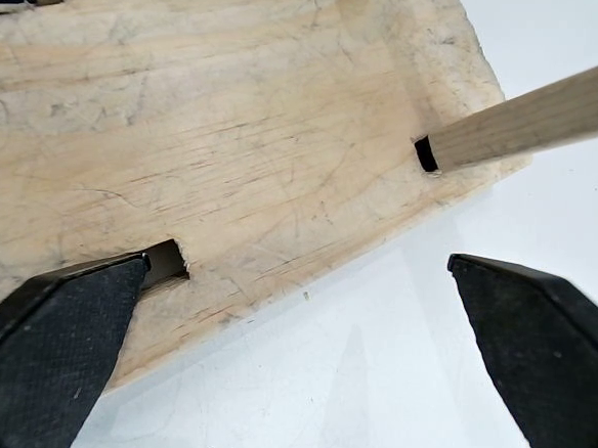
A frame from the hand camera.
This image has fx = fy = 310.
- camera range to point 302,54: 12.8 cm.
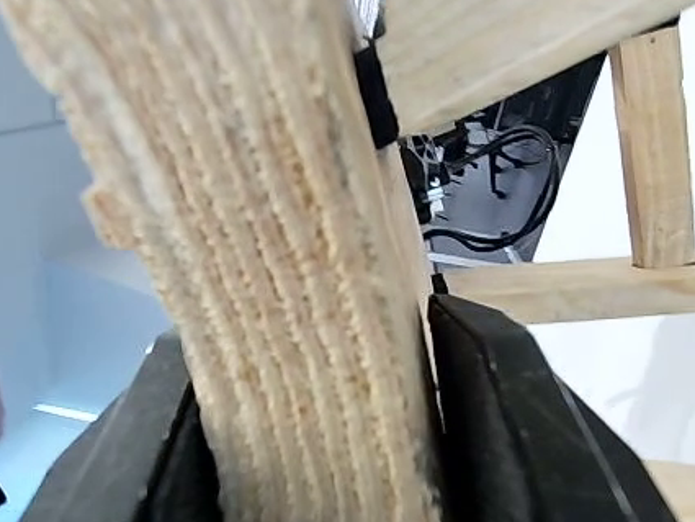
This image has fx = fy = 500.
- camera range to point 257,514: 6.4 cm.
